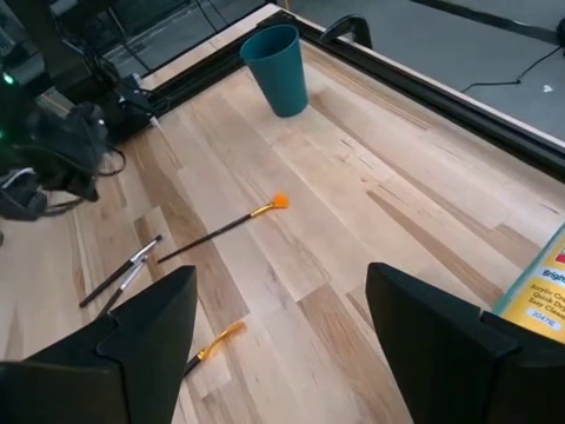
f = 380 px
Someone says the yellow bottle at (x=563, y=300) is farther from the camera than the dark teal cup. Are they right?
[1] no [2] yes
-> 1
If the true camera distance of the dark teal cup were mistakenly recorded as the distance of the yellow bottle at (x=563, y=300), would the recorded value for the yellow bottle at (x=563, y=300) be too low or too high?
[1] too high [2] too low
-> 1
To push the dark teal cup closer to the yellow bottle at (x=563, y=300), which way in the camera image should the gripper shove it, left or right?
[1] right [2] left
-> 1
Name the side of the dark teal cup where the yellow bottle at (x=563, y=300) isn't, left or right.
[1] right [2] left
-> 2
